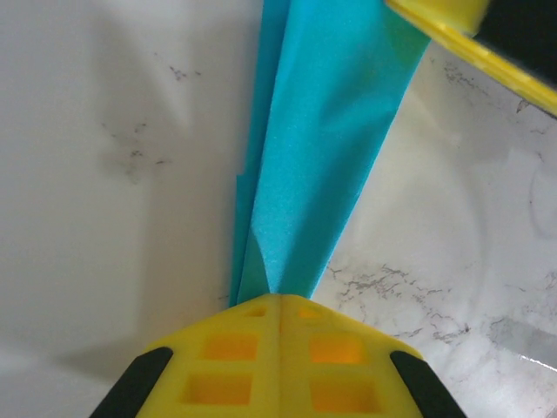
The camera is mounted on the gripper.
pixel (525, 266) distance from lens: 17.9 centimeters.
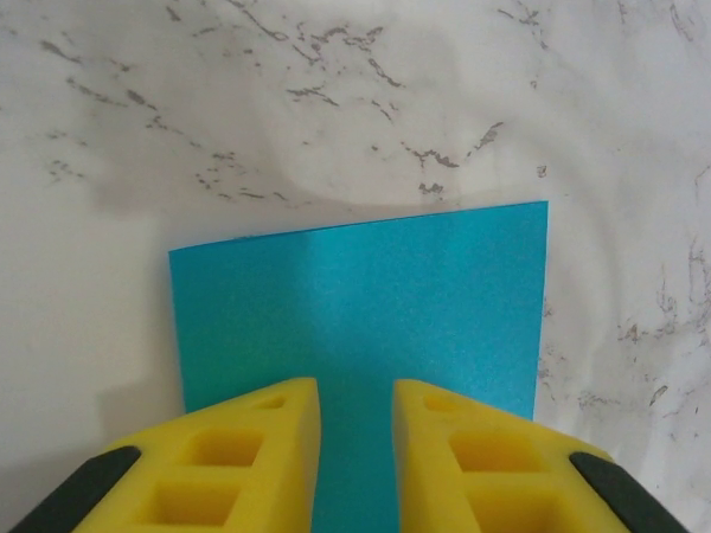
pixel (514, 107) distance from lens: 11.2 centimeters.
